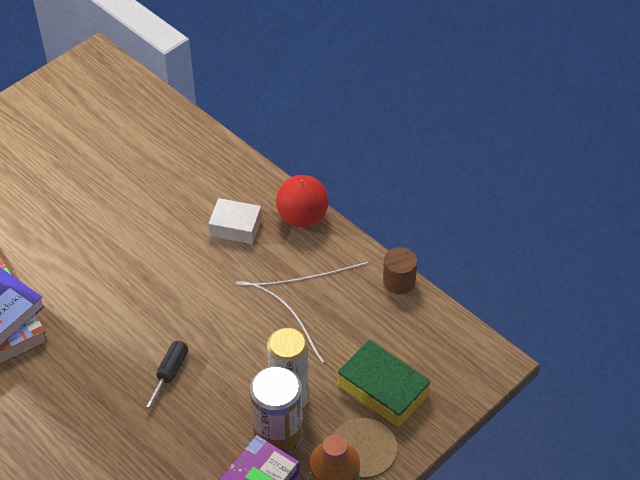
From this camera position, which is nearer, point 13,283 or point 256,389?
point 256,389

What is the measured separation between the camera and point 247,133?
344.0 cm

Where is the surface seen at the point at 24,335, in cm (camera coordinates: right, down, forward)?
(-41.4, 13.4, 184.8)

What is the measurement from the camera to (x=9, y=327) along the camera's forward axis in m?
1.836

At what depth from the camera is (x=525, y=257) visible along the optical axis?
317.6 centimetres

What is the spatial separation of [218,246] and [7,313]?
0.330 metres

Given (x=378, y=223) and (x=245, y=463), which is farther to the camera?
(x=378, y=223)

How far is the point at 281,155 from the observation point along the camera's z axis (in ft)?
11.122

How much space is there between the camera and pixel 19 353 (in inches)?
73.18

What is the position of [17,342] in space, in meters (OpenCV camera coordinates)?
(-0.422, 0.143, 1.840)

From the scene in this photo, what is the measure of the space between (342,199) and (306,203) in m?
1.345

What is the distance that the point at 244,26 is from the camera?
3.702 metres

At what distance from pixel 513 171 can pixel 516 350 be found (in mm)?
1542

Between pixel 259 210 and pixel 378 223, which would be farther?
pixel 378 223

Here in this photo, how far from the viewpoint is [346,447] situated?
63.37 inches

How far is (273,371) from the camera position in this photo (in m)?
1.695

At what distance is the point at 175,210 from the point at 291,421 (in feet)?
1.545
